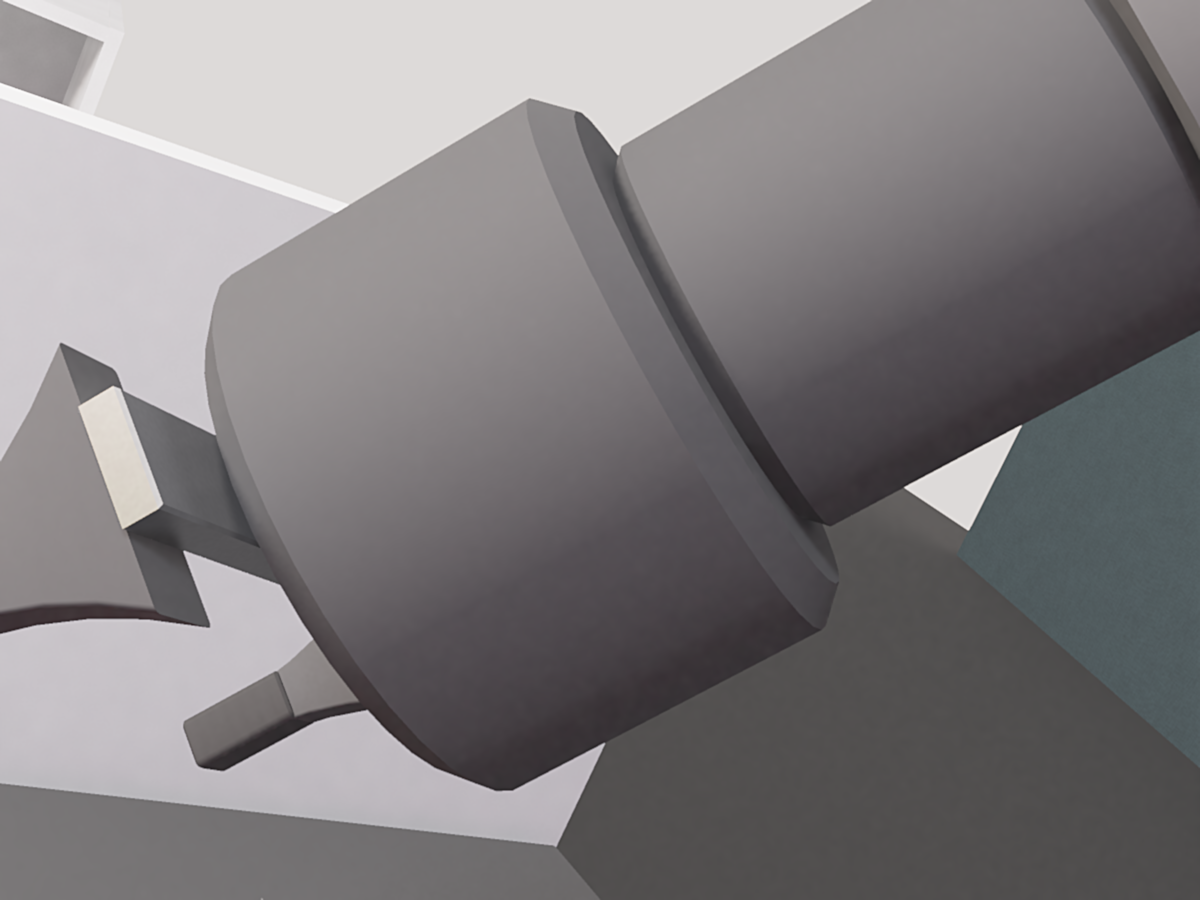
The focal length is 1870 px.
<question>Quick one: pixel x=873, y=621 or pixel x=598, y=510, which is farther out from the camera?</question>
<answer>Looks like pixel x=873, y=621.</answer>
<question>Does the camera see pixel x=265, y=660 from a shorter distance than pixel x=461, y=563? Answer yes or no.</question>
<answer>No.</answer>
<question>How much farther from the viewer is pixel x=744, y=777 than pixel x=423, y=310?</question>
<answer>Just about 2471 millimetres.</answer>
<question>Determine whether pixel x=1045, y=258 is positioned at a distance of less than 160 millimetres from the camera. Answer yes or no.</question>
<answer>No.</answer>
